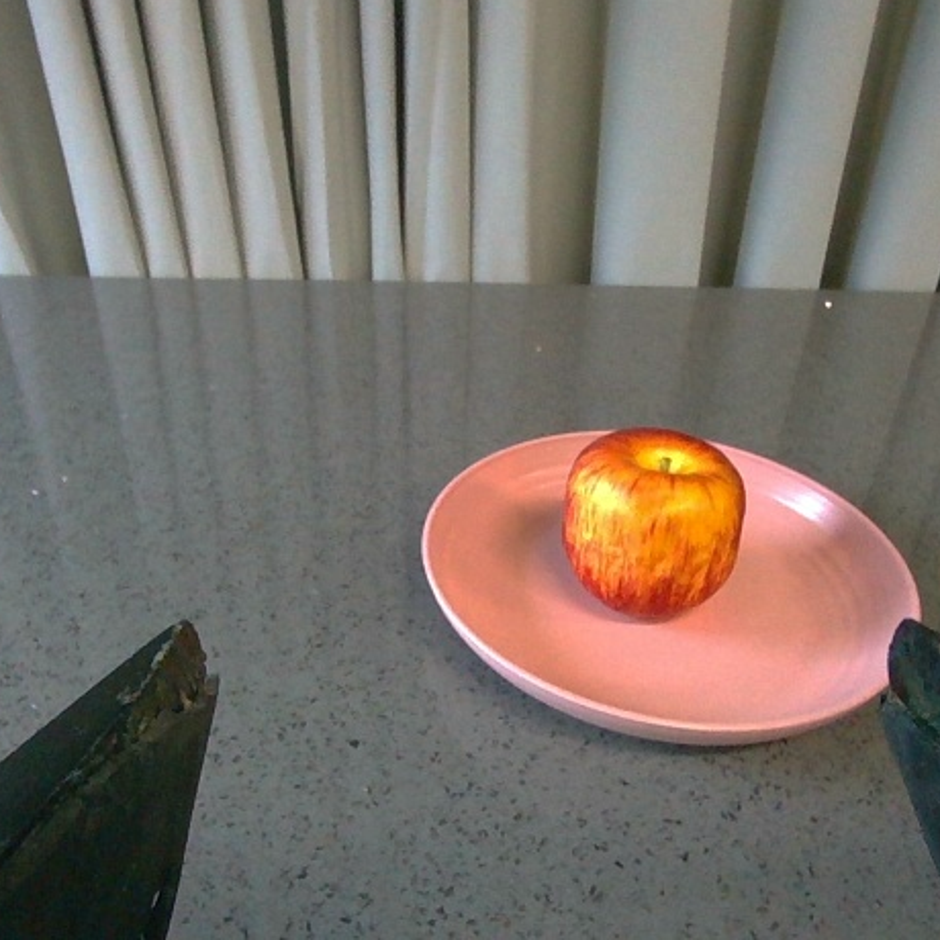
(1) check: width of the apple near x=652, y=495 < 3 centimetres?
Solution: Nope.
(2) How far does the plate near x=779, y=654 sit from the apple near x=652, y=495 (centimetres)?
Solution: Roughly 8.4 centimetres.
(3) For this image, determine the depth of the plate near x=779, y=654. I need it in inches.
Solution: Roughly 12.3 inches.
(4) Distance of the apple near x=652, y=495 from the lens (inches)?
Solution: Roughly 11.6 inches.
